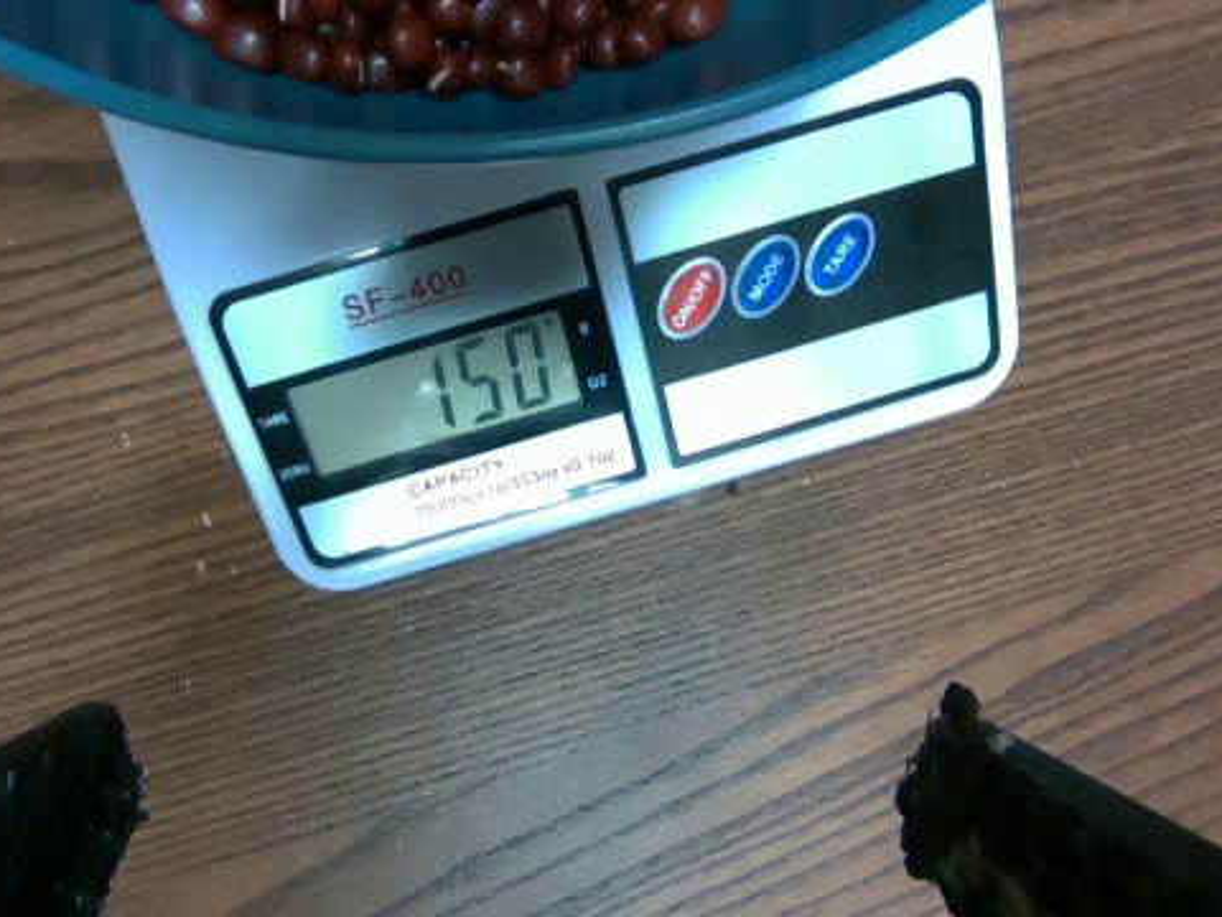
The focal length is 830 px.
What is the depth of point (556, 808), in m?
0.20
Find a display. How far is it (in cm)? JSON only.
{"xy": [495, 378], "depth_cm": 15.5}
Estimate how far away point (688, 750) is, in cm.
19.5
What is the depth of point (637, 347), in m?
0.16
